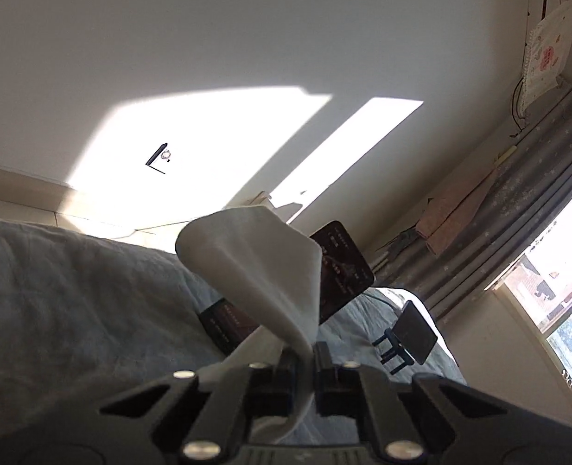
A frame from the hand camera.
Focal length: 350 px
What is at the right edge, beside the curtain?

It is a window with bright daylight coming through.

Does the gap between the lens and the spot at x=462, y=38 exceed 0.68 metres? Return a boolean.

true

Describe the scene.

The view is tilted, showing a room with a grey fabric-covered surface, probably a bed, with a pale cloth and some dark objects on it. Sunlight falls in bright patches on the plain wall, and a curtained window is on the right. The dark gripper runs along the bottom edge.

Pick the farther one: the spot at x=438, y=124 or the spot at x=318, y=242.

spot at x=438, y=124

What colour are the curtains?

Dark grey.

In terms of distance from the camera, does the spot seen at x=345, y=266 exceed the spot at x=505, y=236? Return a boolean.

false

